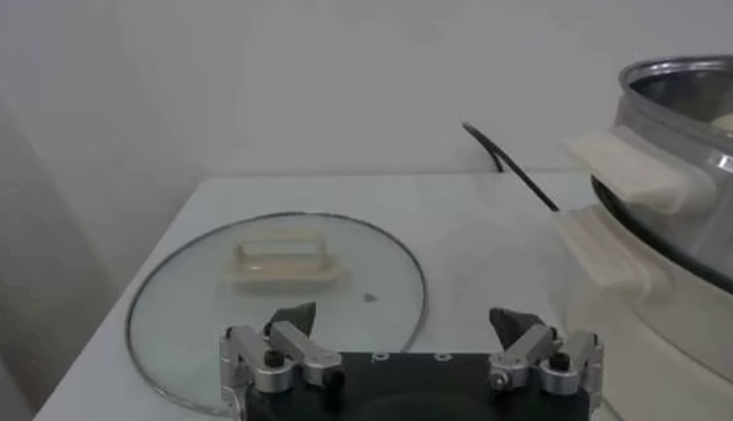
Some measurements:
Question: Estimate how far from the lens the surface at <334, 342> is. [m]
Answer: About 0.377 metres.

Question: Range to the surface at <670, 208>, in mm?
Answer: About 218 millimetres.

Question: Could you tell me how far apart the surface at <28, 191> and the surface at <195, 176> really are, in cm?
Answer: About 25.4 centimetres.

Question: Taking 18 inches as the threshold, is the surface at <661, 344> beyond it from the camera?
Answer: No.

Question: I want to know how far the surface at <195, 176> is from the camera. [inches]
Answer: About 26.0 inches.

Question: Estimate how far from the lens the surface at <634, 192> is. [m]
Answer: About 0.218 metres.

